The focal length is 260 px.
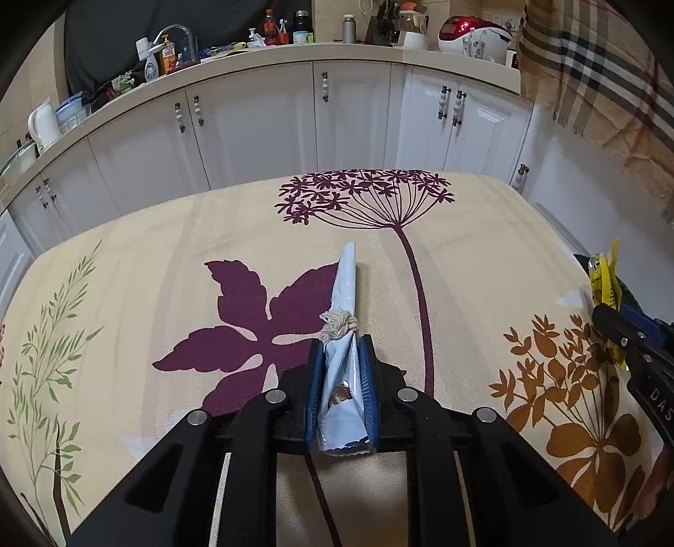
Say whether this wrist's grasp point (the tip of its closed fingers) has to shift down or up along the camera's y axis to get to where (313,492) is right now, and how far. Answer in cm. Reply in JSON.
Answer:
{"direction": "down", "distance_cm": 5.7}

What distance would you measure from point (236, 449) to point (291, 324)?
8.9cm

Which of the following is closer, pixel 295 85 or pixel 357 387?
pixel 357 387

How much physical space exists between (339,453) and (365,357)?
0.133 ft

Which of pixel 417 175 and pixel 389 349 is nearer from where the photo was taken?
pixel 389 349

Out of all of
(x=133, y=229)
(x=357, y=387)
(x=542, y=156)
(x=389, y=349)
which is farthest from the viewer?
(x=542, y=156)

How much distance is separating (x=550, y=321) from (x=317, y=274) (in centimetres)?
16.7

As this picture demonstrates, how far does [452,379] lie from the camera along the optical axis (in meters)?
0.118

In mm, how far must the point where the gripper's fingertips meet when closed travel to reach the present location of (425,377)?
46

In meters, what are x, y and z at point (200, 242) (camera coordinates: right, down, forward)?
(-0.114, -0.033, 0.187)

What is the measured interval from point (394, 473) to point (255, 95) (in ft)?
3.224

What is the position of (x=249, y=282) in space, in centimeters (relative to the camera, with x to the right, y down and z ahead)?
(-5.9, 0.0, 16.0)

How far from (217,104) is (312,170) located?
0.478 meters

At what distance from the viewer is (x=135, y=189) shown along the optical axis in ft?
2.391

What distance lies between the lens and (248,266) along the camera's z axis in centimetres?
16.9

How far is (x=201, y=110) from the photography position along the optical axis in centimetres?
64.0

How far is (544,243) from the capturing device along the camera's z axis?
18.5 cm

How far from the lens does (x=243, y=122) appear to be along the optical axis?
738 mm

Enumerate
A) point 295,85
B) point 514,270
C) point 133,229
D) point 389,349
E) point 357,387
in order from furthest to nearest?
1. point 295,85
2. point 133,229
3. point 514,270
4. point 389,349
5. point 357,387

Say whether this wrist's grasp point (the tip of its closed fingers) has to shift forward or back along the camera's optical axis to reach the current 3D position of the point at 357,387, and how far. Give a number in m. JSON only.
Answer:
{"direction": "back", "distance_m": 0.030}

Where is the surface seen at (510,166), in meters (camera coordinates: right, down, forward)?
(0.431, -0.296, 0.504)

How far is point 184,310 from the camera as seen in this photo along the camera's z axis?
145mm

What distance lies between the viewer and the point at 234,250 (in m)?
0.180

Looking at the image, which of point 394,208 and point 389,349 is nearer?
point 389,349

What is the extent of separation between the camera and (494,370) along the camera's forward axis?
0.119 m

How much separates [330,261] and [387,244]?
0.044m

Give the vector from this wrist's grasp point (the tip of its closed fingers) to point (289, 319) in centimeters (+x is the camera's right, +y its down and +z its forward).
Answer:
(-2.9, -1.4, 1.3)
